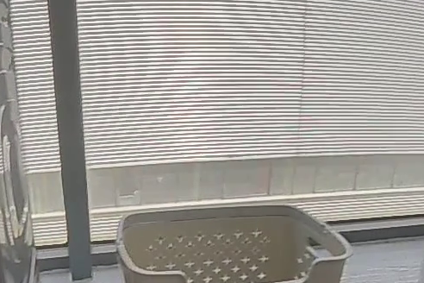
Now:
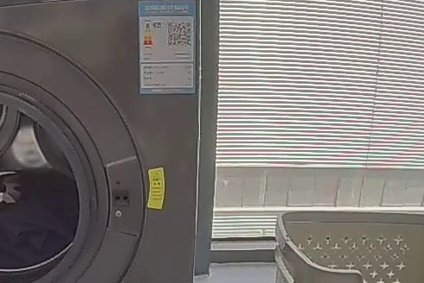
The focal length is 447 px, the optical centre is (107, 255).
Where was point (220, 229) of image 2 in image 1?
[104, 232]
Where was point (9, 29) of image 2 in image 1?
out of view
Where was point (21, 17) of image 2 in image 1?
out of view
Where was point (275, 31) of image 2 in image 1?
[141, 30]
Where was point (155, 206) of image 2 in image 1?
out of view
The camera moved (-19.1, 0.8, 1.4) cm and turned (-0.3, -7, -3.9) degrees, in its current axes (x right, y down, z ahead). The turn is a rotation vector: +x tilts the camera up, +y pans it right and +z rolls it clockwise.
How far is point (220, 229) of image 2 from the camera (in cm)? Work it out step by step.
In image 1: (104, 232)
Lens distortion: small
Without the rotation = (104, 232) rotated by (0.3, 7, 3.9) degrees = (160, 231)
Shift in x = 160 - 220 = -60 px
Pixels from centre = 160 - 107 = 53 px
Depth = (focal length * move right - pixels from centre * move ahead) / shift = (447 * (-19.1) - 53 * 1.4) / (-60) = (-8537.7 - 74.2) / (-60) = -8611.9 / (-60) = 143.5 cm
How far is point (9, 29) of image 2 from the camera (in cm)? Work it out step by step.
In image 1: out of view, so can't triangulate
Depth: about 49.6 cm
